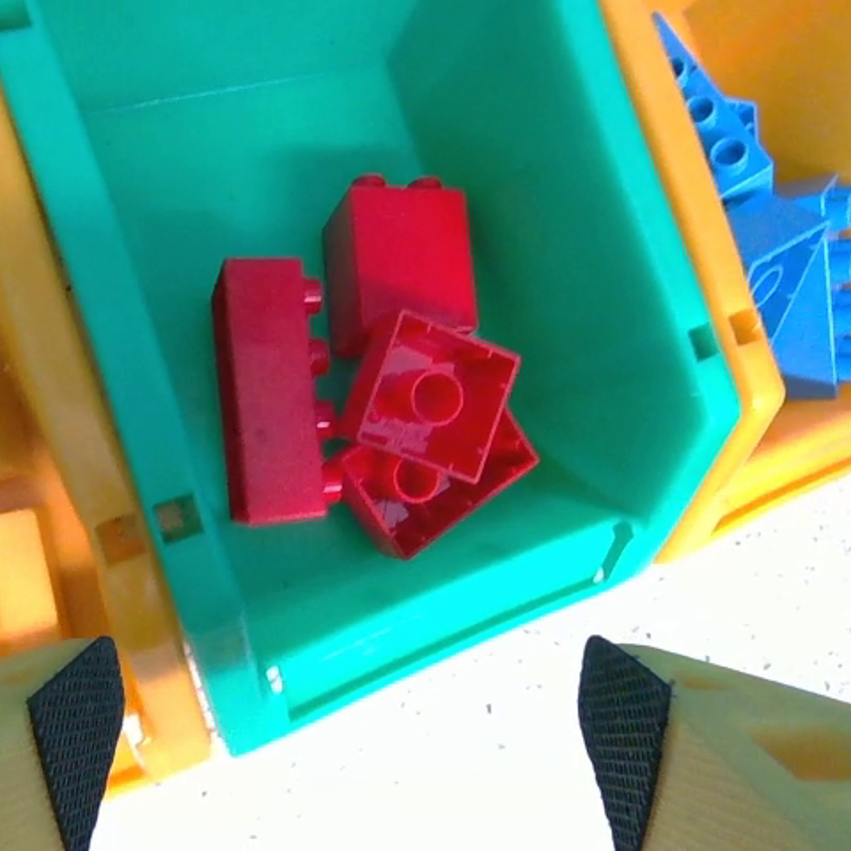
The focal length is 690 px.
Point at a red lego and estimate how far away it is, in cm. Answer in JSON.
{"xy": [396, 243], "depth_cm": 17.6}
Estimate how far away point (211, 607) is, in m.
0.112
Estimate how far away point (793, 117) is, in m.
0.223
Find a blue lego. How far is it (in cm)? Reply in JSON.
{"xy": [777, 234], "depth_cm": 17.4}
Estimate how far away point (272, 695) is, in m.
0.142
